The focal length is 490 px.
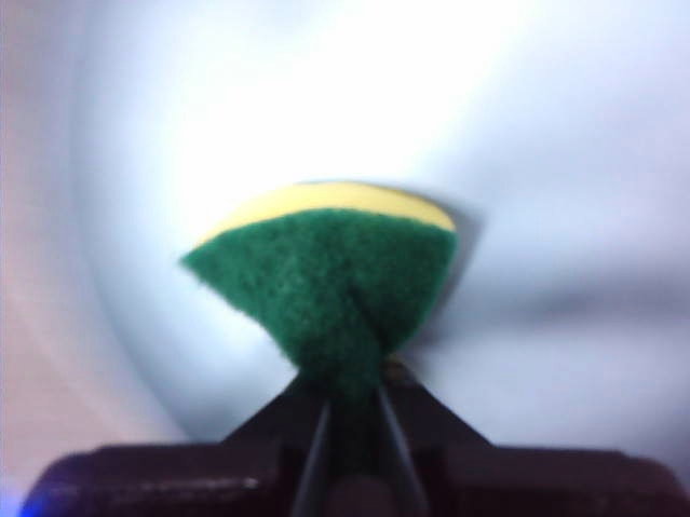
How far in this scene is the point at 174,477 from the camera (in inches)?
2.12

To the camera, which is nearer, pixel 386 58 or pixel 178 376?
pixel 386 58

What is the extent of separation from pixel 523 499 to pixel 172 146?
0.380 ft

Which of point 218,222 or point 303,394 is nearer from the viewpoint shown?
point 303,394

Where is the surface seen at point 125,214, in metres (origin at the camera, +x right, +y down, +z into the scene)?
(-0.061, -0.012, 0.137)

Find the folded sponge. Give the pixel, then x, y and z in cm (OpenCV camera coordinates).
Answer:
(335, 281), at (-0.2, 0.5, 11.5)

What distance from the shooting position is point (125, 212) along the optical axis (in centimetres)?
13.7

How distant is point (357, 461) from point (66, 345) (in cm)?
10.4

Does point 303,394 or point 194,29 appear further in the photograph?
point 194,29

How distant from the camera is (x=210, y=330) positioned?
0.152m

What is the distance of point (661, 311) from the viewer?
139mm

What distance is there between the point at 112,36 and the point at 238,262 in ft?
0.204

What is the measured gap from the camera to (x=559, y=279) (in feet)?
0.452

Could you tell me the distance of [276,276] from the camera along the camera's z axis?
115mm

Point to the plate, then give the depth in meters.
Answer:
[539, 140], 0.124 meters

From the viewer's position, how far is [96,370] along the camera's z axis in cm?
15.8

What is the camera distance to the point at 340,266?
0.117 meters

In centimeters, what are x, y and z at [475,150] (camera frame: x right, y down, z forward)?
(3.4, -2.8, 12.6)

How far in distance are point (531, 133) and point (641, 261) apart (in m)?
0.049
